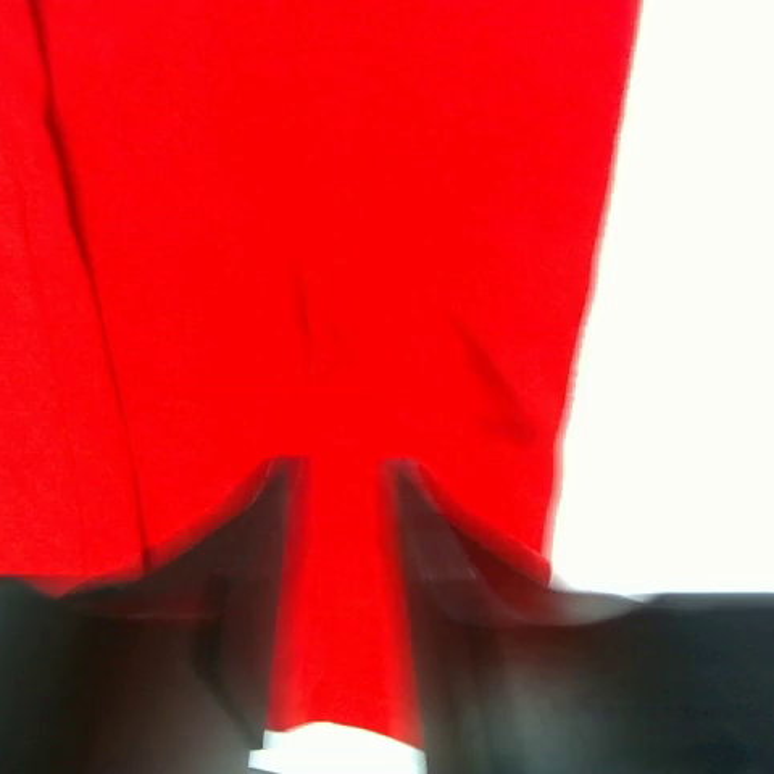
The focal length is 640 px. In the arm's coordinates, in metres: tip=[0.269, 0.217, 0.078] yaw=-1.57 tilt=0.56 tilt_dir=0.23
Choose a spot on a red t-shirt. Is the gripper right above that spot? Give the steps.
Red t-shirt: pixel (303, 212)
Going straight down, the gripper lands at: (371, 383)
Offset right in the picture: about -0.022 m
Offset up in the picture: about 0.056 m
Picture right, in the arm's axes = (cos(yaw), sin(yaw)) = (cos(-1.57), sin(-1.57)) = (0.001, -1.000)
Picture up, in the arm's axes = (-sin(yaw), cos(yaw)) = (1.000, 0.001)
Move = offset right * picture right + offset up * picture up = -0.022 * (0.001, -1.000) + 0.056 * (1.000, 0.001) = (0.056, 0.022) m
Goal = tip + move = (0.269, 0.217) + (0.056, 0.022) = (0.325, 0.239) m
Distance to move = sqrt(0.056^2 + 0.022^2) = 0.060 m
Lined up (within 0.02 m)? 0.060 >= 0.02, so no
